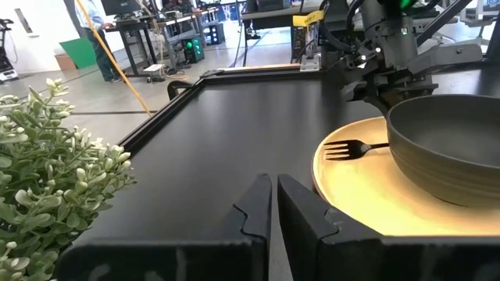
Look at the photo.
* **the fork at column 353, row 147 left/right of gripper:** Right
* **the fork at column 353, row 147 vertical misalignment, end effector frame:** 6.9 cm down
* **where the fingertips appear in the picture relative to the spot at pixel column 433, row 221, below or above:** Above
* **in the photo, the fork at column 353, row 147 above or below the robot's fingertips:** Above
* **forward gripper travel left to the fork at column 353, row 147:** 22.8 cm
